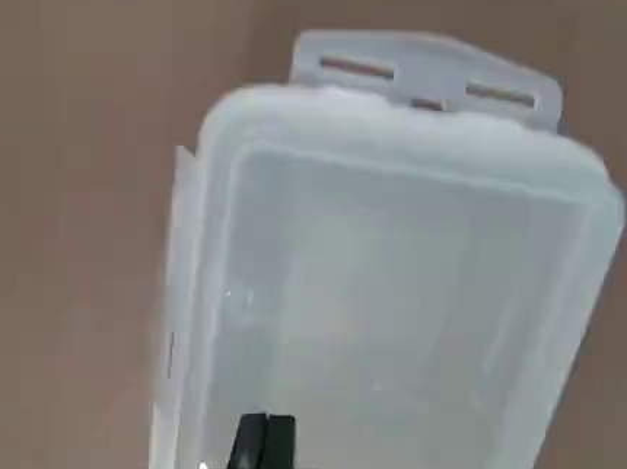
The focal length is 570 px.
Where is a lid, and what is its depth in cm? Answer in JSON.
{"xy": [385, 264], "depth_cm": 30.2}
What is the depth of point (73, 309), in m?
0.342
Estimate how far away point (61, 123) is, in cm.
30.5
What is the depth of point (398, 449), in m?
0.340
